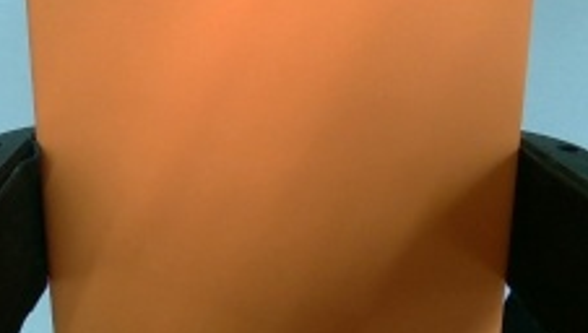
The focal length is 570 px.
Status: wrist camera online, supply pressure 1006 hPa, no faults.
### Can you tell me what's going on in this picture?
A smooth, plain orange object fills most of the view, with a dark gripper finger on either side of it. A shadow falls across its lower right part, and the background is a pale bluish grey. There isn't enough visible to say for sure what the object is.

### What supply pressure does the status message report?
The reported supply pressure is 1006 hPa.

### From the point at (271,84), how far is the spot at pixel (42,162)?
3.5 cm

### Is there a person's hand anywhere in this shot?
No, there isn't a hand in view.

